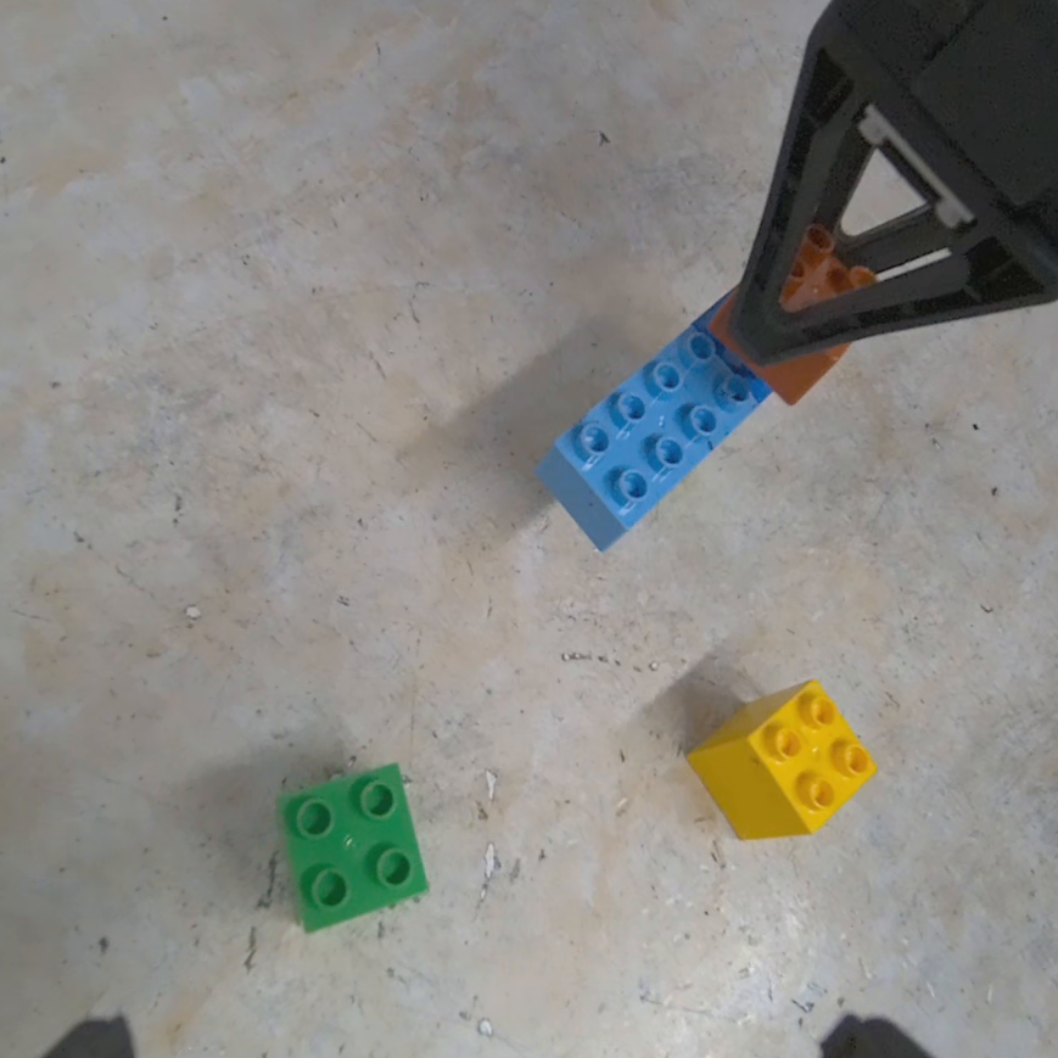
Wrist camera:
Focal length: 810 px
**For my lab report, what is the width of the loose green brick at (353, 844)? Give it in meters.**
about 0.031 m

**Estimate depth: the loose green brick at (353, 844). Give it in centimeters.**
about 20.1 cm

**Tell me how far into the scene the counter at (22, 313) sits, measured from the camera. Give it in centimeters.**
about 26.0 cm

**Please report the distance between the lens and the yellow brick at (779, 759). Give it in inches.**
about 9.2 in

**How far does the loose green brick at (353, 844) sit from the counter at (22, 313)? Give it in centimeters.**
about 19.0 cm

